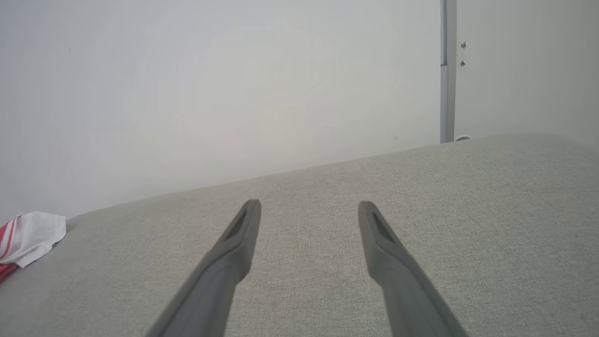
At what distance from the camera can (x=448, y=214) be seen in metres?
0.263

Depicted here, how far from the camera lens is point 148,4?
47.4 centimetres

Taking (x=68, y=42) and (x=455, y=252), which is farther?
(x=68, y=42)

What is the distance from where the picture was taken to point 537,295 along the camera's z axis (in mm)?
177

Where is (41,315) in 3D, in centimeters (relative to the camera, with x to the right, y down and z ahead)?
(-32.1, 18.3, 30.0)

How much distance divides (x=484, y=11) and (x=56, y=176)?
1129 mm

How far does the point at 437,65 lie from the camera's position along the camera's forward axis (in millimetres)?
507

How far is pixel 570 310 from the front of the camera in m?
0.162

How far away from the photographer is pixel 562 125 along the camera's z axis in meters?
0.585

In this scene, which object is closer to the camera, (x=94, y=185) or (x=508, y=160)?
(x=508, y=160)

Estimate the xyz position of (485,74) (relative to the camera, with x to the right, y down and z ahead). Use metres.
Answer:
(0.426, -0.215, 0.546)

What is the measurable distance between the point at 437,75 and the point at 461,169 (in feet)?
0.923

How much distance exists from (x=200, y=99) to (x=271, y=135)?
0.177 m

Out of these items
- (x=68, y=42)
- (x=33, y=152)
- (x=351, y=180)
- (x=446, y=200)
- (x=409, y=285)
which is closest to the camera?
(x=409, y=285)

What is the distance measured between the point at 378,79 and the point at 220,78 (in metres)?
0.344

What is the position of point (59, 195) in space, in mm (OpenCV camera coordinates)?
(-695, 77, 714)

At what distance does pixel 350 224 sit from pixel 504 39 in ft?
1.840

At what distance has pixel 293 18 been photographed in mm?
479

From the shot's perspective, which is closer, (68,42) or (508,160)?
(508,160)

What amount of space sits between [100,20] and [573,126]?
1118mm

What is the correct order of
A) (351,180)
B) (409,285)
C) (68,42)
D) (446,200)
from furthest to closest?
1. (68,42)
2. (351,180)
3. (446,200)
4. (409,285)

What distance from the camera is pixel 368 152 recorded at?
60.9 cm

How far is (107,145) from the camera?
0.631 metres
